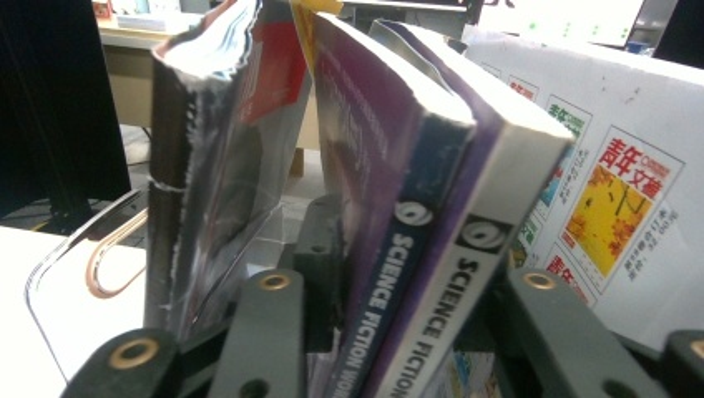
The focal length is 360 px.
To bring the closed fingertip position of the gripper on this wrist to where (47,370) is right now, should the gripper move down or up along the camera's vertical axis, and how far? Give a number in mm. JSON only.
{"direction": "down", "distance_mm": 128}

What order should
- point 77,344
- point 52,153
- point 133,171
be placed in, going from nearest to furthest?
point 77,344 → point 52,153 → point 133,171

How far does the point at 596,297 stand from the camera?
8.8 cm

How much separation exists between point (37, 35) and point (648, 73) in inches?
58.97

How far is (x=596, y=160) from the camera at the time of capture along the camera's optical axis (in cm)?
9.4

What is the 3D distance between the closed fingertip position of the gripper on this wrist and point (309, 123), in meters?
1.389

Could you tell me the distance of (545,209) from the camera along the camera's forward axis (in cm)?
11.5

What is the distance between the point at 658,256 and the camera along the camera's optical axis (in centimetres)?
7.2

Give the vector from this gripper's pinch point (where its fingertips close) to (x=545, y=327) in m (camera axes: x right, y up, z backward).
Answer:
(0.022, -0.014, 0.054)

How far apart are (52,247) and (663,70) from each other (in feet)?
1.753

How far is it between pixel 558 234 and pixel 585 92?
0.042m

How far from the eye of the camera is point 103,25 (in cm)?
144.1

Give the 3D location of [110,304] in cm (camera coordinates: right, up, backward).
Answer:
(-23.2, -10.1, -34.5)

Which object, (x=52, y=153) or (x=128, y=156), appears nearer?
(x=52, y=153)

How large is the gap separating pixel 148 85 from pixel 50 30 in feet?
1.365

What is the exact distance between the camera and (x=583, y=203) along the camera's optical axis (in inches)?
3.84

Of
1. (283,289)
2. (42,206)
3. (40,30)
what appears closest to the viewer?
(283,289)

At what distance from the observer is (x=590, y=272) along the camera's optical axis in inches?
3.59

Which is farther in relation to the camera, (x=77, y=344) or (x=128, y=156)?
(x=128, y=156)

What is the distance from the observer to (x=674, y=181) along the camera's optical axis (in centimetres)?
7.1

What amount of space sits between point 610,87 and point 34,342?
0.423 m

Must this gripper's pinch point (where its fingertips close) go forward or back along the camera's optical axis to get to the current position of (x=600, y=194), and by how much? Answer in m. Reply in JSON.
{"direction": "back", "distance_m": 0.021}

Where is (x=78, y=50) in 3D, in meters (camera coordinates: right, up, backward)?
(-0.855, 0.469, -1.122)

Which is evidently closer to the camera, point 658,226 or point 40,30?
point 658,226

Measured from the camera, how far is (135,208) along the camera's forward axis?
1.575 metres

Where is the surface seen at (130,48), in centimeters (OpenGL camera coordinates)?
(-88.2, 60.3, -142.6)

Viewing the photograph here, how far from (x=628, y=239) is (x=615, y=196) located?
0.037 ft
